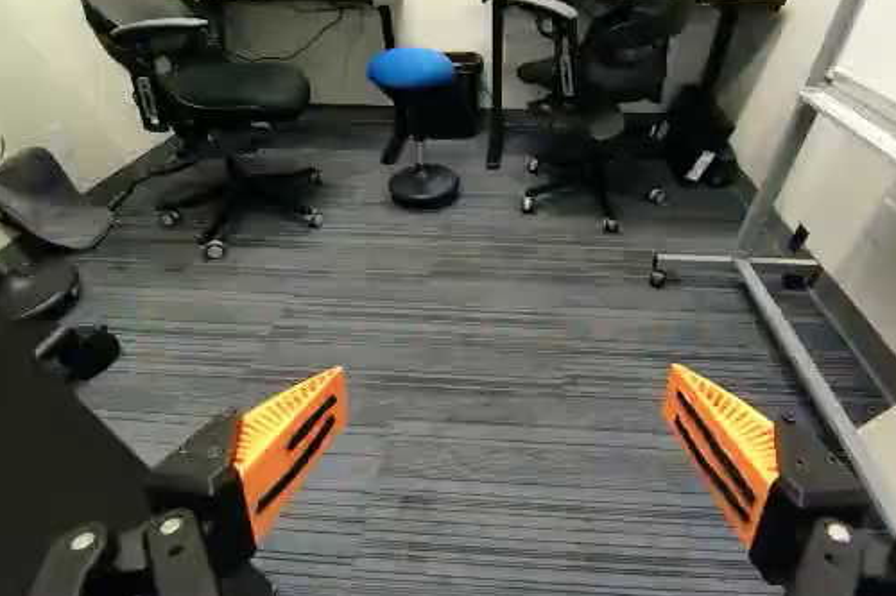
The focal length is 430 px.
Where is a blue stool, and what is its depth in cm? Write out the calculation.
Pixel: (405, 74)
Edge pixels: (410, 48), (417, 209)
Apparent size = sqrt((417 - 410)^2 + (209 - 48)^2) = 161 px
Actual size: about 62.7 cm
Distance from the camera = focal length * actual size / apparent size = 430 * 62.7 / 161 = 167.5 cm
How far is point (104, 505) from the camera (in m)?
0.440
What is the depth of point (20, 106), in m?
1.568
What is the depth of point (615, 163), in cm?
230.3
